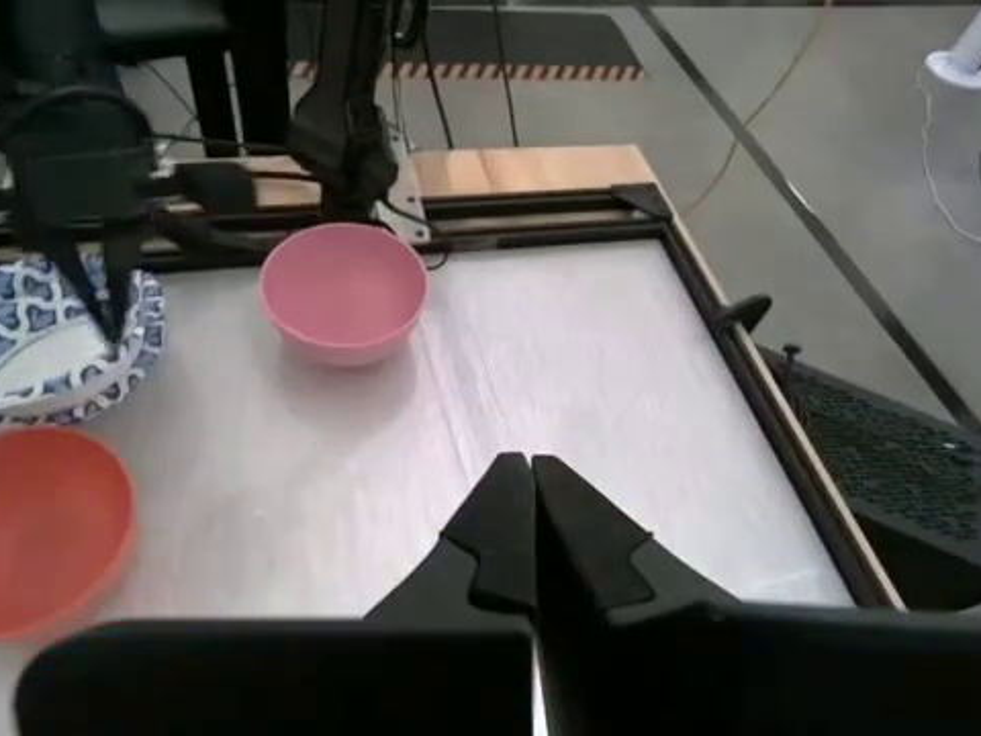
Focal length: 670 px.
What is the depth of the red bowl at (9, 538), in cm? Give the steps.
Real size: about 14.2 cm
Edge pixels: (6, 638), (12, 431)
Apparent size = sqrt((12 - 6)^2 + (638 - 431)^2) = 207 px
Depth = focal length * real size / apparent size = 670 * 14.2 / 207 = 46.0 cm
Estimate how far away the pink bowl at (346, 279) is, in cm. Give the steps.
Real size: about 15.2 cm
Edge pixels: (262, 294), (426, 294)
Apparent size = 426 - 262 = 164 px
Depth = focal length * real size / apparent size = 670 * 15.2 / 164 = 62.1 cm
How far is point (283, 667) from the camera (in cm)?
3.6
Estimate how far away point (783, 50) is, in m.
3.481
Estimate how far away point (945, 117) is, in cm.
323.9
